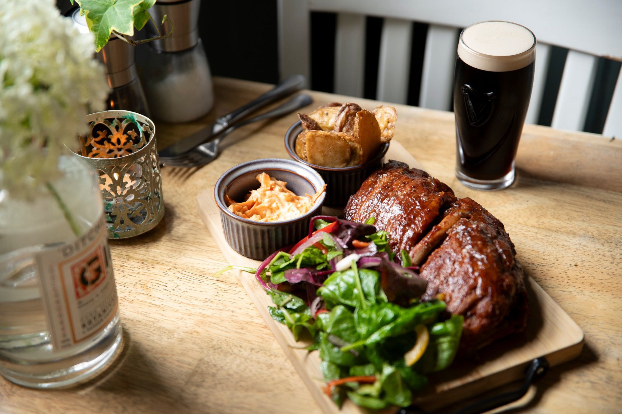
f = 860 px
| the brown ramekin at pixel [261, 230] - width | 10.1 centimetres |
| the pint glass of dark beer width (real) | 7.2 centimetres |
| nearer to lens (the pint glass of dark beer / the dinner fork) | the pint glass of dark beer |
